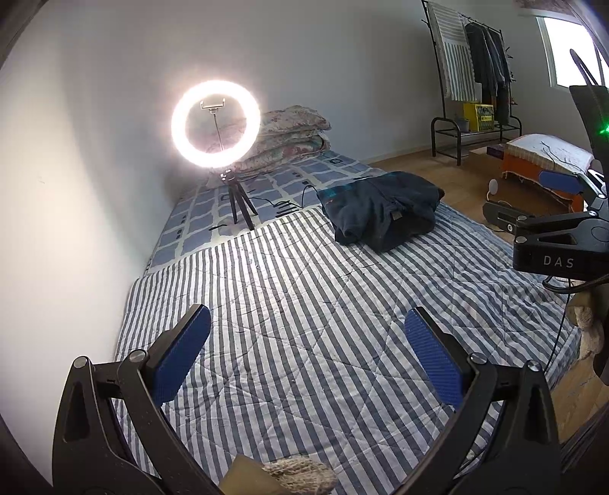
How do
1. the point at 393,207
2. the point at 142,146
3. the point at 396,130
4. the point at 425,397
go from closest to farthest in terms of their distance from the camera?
1. the point at 425,397
2. the point at 393,207
3. the point at 142,146
4. the point at 396,130

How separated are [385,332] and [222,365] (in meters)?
0.283

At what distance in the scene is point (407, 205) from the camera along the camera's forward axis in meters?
0.535

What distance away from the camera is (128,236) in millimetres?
724

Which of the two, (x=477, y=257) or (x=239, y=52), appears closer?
(x=477, y=257)

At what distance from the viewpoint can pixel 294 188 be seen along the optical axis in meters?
0.986

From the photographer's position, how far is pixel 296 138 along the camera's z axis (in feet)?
4.034

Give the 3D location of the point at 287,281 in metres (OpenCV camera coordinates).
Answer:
(-0.037, 0.089, 0.500)

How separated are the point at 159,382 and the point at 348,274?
436mm

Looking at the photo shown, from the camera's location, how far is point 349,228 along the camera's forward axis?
51.0cm

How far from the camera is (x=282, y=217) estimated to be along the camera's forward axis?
0.727 m

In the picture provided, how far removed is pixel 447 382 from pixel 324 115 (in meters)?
1.848

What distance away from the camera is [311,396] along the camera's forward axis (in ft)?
0.938

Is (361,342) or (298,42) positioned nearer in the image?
(361,342)

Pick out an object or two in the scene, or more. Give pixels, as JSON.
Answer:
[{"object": "lit ring light", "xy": [215, 124]}]

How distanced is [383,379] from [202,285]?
0.474 meters

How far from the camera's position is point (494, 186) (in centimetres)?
110.2

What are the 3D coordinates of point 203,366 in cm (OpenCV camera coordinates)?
(-18.3, 22.6, 34.9)
